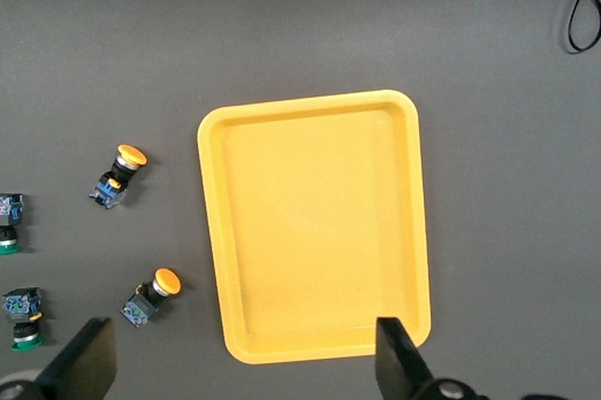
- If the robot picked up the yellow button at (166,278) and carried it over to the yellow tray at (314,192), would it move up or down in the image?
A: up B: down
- A
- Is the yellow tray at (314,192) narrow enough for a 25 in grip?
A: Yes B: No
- A
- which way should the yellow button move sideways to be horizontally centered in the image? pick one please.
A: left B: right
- B
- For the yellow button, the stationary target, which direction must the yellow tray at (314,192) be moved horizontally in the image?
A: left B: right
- A
